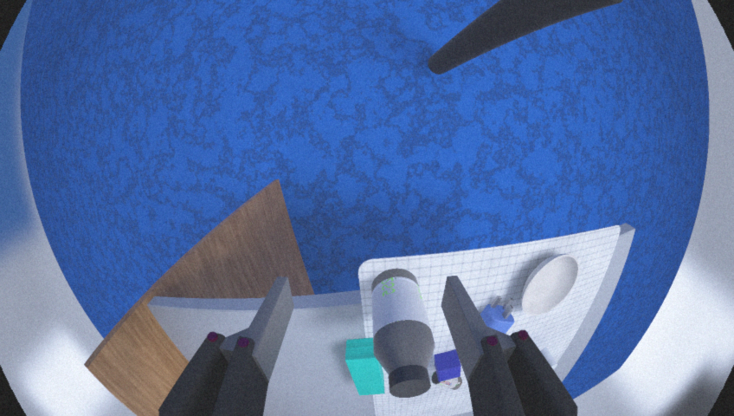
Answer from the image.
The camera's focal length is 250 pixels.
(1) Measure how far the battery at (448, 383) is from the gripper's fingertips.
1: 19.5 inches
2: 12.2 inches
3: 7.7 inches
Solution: 2
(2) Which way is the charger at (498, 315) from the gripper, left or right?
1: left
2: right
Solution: 2
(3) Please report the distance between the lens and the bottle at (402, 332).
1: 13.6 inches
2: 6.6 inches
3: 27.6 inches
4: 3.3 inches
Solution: 2
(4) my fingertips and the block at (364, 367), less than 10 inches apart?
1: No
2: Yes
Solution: 2
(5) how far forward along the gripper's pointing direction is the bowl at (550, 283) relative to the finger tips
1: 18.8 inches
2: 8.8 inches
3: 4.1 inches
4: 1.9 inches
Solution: 3
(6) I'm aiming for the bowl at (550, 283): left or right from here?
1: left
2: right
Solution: 2
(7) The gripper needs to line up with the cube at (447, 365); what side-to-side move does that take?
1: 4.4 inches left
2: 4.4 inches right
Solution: 2
